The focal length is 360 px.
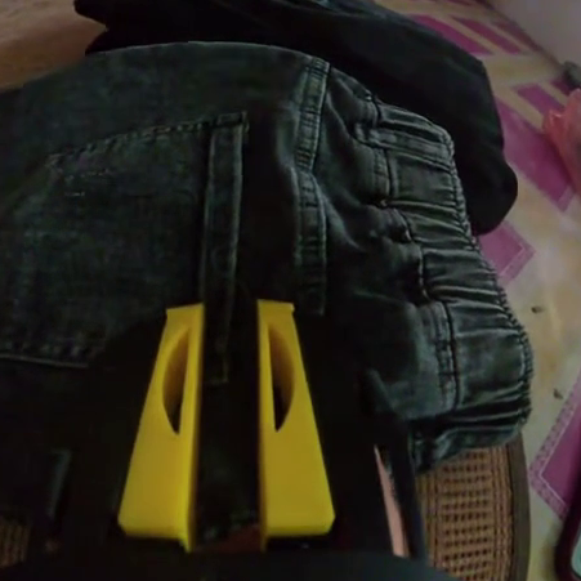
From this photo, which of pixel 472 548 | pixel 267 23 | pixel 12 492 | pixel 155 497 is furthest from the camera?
pixel 267 23

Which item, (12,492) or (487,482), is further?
(487,482)

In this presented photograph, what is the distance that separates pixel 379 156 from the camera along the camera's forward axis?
209 mm

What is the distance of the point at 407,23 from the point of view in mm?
277

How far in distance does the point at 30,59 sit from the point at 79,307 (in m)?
0.384

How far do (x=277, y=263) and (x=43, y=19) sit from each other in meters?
0.585

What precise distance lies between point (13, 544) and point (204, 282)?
0.515 ft

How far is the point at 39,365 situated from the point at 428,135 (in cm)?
26.3

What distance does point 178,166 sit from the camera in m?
0.182

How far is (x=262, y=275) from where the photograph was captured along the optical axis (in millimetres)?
162

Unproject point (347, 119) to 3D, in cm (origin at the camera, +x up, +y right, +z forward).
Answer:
(10.4, 3.7, 21.2)

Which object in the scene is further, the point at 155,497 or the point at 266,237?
the point at 266,237

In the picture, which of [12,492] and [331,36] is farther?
[331,36]

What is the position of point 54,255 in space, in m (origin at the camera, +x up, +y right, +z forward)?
(0.020, -0.122, 0.164)

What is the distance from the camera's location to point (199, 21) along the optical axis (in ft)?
0.778

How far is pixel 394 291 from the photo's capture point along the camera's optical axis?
16.5 cm

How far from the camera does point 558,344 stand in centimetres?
25.8

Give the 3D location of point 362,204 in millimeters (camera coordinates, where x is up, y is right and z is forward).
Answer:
(46, 39, 191)

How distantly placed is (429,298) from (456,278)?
2.5 cm

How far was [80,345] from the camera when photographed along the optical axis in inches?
5.96

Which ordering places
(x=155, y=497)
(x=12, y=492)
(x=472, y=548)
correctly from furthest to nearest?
(x=472, y=548) > (x=12, y=492) > (x=155, y=497)

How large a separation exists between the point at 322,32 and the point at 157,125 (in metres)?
0.147

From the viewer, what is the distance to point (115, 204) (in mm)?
175
